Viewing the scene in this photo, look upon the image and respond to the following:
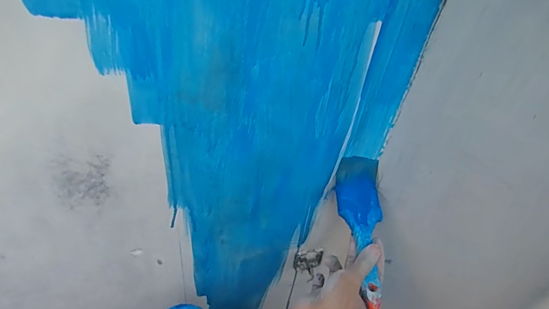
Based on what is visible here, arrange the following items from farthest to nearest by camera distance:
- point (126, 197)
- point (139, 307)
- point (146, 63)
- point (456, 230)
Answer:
1. point (139, 307)
2. point (126, 197)
3. point (456, 230)
4. point (146, 63)

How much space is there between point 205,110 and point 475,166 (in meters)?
0.281

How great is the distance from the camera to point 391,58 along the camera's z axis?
0.392m

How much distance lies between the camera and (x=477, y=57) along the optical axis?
33.0 cm

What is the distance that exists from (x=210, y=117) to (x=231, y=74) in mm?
54

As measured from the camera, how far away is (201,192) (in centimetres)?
43.8

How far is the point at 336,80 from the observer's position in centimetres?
38.9

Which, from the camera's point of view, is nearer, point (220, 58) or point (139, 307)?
point (220, 58)

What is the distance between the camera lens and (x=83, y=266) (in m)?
0.460

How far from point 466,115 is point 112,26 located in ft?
1.126

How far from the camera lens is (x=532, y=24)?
28.2 centimetres

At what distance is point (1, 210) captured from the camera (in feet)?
1.203

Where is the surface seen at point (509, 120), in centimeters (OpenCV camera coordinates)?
(20.5, -2.9, 30.6)

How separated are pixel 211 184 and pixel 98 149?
13.9 centimetres

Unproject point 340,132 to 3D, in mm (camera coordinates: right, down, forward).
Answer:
(84, -27, 442)

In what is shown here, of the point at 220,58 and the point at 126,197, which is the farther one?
the point at 126,197

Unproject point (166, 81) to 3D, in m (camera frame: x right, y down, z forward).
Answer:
(-0.107, -0.071, 0.332)

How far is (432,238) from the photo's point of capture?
404 mm

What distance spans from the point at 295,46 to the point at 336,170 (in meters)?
0.201

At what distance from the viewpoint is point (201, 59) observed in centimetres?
32.8

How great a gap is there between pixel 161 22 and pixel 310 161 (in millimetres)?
250

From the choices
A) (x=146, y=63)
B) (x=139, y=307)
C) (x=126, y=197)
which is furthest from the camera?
(x=139, y=307)
